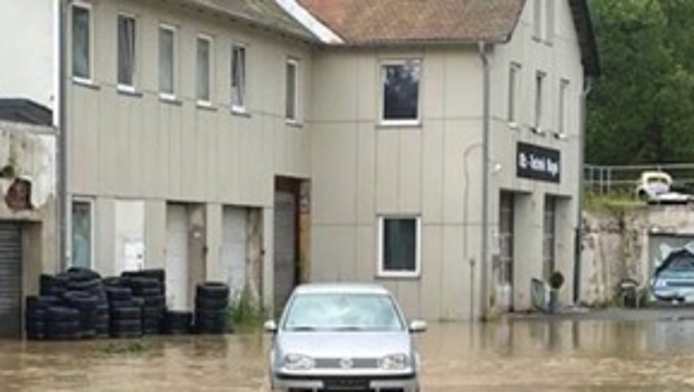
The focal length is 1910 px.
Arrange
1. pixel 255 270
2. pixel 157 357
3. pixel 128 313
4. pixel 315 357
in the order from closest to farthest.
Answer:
pixel 315 357 < pixel 157 357 < pixel 128 313 < pixel 255 270

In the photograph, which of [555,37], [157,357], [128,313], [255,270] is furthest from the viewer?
[555,37]

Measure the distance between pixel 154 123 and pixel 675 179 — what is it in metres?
34.2

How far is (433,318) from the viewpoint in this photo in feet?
156

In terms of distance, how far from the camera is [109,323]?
35.8 metres

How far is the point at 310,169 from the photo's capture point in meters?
48.4

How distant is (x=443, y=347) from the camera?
3511cm

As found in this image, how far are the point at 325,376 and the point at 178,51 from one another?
19.8 m

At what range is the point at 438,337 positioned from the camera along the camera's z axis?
38.7m

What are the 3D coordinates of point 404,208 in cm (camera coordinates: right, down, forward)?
(143, 30, 4778)

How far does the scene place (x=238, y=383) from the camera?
24.5 meters

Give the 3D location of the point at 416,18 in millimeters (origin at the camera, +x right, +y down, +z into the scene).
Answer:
(1725, -4428, 47742)

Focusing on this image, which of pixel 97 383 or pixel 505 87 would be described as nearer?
pixel 97 383

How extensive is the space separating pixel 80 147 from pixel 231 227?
27.2 feet

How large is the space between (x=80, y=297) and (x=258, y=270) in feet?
35.7

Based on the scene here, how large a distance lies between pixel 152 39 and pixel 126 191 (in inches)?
136

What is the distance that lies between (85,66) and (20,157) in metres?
3.05

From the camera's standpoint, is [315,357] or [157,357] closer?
[315,357]

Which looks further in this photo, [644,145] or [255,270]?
[644,145]

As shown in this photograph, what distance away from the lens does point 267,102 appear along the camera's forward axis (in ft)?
148

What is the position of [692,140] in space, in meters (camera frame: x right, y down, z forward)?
(12.83, -2.06, 72.13)

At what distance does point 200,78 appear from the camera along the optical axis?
138ft

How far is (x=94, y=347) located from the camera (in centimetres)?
3282
